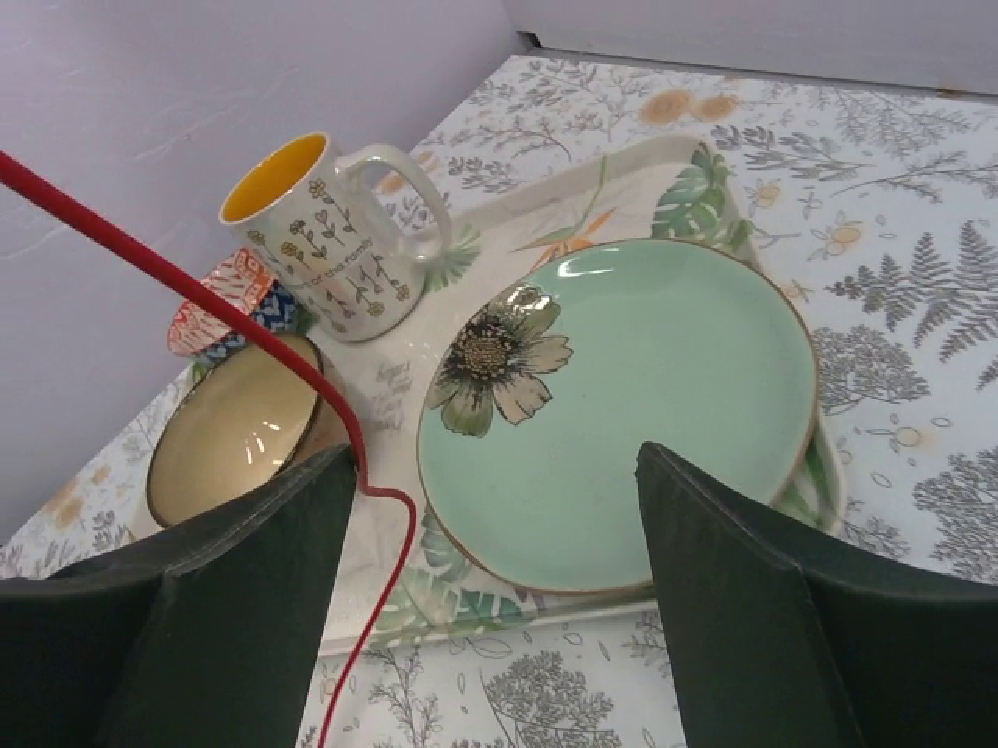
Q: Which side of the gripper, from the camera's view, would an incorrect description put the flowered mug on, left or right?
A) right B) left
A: A) right
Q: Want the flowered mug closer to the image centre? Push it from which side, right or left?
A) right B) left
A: B) left
